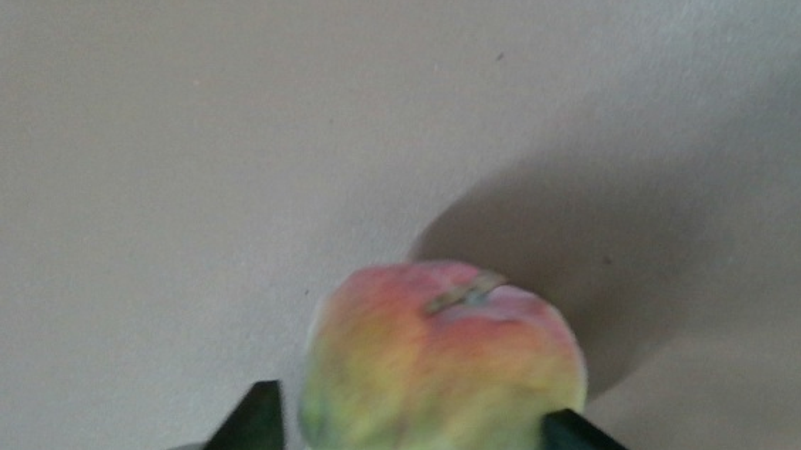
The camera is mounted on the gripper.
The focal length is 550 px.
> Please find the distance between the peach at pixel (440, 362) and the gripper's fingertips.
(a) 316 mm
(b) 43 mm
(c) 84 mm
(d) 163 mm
(b)
